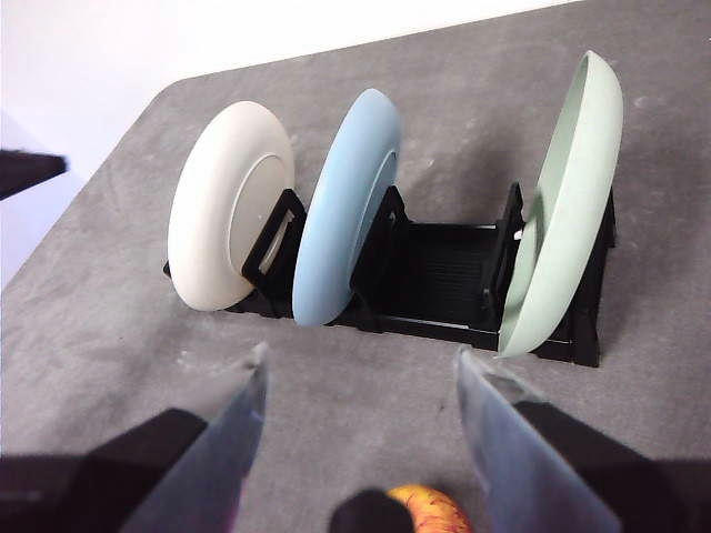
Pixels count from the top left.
the light blue plate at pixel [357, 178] sideways correction:
Left by 4 mm.
fingertip plane to the light blue plate:
209 mm.
the light blue plate height off gripper centerline, wrist view:
Up by 7 mm.
